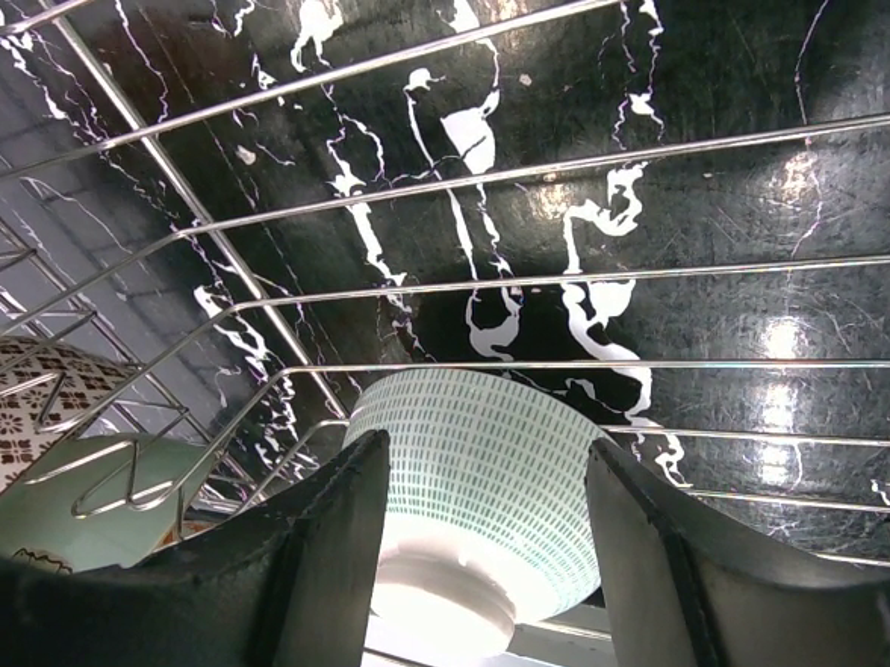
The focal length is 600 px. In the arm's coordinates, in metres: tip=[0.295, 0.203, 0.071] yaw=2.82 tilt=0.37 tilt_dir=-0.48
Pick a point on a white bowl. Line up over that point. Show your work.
White bowl: at (482, 522)
Where the gripper would land: (554, 295)
Error right in the picture ≈ -0.001 m
Error up in the picture ≈ -0.035 m
Picture right, in the arm's axes = (cos(yaw), sin(yaw)) = (cos(2.82), sin(2.82)) = (-0.949, 0.316)
Picture up, in the arm's axes = (-sin(yaw), cos(yaw)) = (-0.316, -0.949)
Move = error right · picture right + error up · picture up = -0.001 · (-0.949, 0.316) + (-0.035) · (-0.316, -0.949) = (0.012, 0.033) m
Target = tip + move = (0.295, 0.203) + (0.012, 0.033) = (0.307, 0.236) m
Distance to move = √(0.012² + 0.033²) = 0.035 m
Lined up before moving (within 0.02 m)? 0.035 ≥ 0.02, so no
